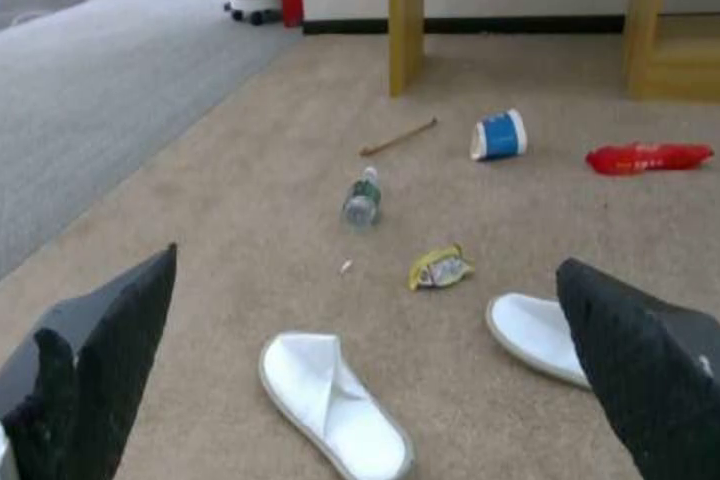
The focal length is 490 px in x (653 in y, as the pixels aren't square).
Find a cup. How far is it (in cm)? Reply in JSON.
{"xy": [499, 137], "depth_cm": 106.6}
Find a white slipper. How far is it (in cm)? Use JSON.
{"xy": [309, 380], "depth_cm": 63.4}
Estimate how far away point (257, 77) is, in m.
1.730
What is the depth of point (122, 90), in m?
1.807
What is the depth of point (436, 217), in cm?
94.3
